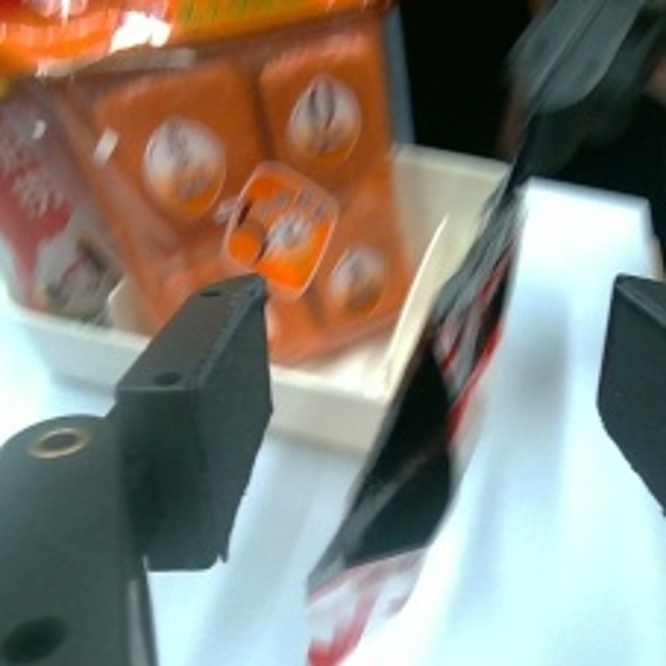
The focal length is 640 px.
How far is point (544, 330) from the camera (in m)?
0.39
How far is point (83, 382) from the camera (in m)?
0.32
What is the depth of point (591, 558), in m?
0.28
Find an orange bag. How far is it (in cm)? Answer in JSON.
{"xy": [212, 145], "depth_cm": 26.3}
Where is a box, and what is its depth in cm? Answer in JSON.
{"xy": [362, 397], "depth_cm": 26.3}
